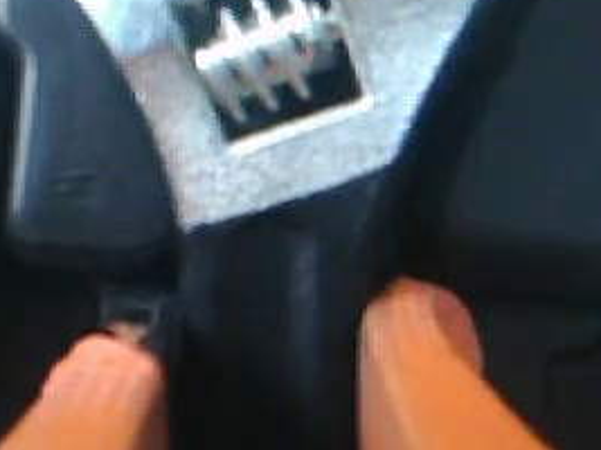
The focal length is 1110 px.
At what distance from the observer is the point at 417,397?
0.317 ft

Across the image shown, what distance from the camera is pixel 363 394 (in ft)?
0.361

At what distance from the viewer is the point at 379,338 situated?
0.109 metres

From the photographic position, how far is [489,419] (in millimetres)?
93

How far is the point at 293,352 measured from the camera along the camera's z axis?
108 millimetres

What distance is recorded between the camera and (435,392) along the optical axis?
0.320ft

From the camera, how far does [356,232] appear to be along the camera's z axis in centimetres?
10.8

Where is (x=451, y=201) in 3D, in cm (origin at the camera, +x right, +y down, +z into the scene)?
(1.7, -0.3, 12.3)

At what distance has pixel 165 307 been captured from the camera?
113mm

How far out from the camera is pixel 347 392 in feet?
0.361
